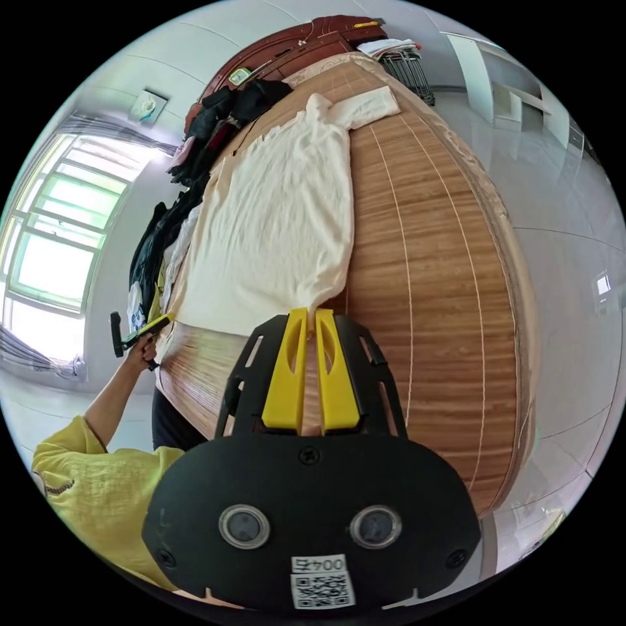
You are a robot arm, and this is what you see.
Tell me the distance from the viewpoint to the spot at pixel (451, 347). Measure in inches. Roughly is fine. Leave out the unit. 5
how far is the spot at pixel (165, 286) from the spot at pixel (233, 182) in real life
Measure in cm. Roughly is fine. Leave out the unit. 56
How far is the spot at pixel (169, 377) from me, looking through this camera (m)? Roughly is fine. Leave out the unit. 0.44
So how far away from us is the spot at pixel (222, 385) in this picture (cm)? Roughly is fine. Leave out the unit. 29
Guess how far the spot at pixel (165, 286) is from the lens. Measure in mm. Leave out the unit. 666
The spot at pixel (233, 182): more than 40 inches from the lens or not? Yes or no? no
